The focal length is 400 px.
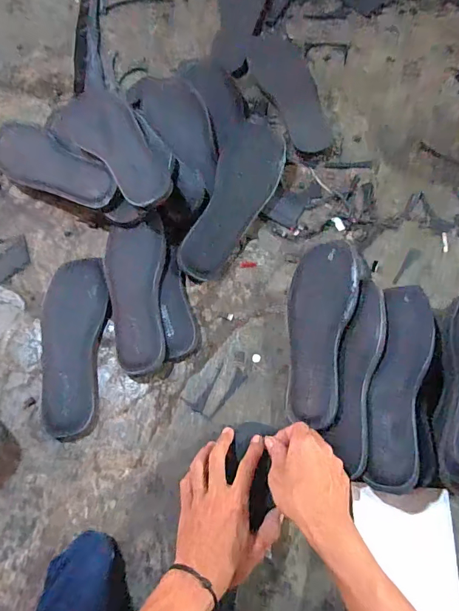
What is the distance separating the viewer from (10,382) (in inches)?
21.80

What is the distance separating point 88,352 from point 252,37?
0.63 meters

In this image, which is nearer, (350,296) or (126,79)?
(350,296)

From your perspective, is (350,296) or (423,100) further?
(423,100)

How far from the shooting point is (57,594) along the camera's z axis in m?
0.45

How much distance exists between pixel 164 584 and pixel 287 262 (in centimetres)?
42.1

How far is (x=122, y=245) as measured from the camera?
23.12 inches

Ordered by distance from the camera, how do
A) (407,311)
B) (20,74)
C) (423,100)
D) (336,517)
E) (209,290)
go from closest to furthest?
(336,517)
(407,311)
(209,290)
(423,100)
(20,74)

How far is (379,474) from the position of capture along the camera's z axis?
0.45 m

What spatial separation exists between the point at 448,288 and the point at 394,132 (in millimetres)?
280

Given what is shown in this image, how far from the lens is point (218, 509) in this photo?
419mm

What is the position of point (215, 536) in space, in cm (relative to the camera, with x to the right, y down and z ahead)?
(-1.4, 22.8, 39.9)

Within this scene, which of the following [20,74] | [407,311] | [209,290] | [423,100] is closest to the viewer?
[407,311]

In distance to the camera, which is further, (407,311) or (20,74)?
(20,74)

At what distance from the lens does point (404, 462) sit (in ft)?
1.45

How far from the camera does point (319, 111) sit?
0.69 meters

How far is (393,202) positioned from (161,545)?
1.856ft

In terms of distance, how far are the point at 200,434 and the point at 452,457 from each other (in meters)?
0.29

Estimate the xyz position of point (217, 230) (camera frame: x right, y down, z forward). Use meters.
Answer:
(-0.018, -0.111, 0.600)

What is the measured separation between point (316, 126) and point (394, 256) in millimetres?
262

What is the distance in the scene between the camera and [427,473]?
458 millimetres

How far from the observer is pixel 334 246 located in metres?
0.53

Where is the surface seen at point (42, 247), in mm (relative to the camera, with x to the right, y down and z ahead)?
(-294, -91, 635)
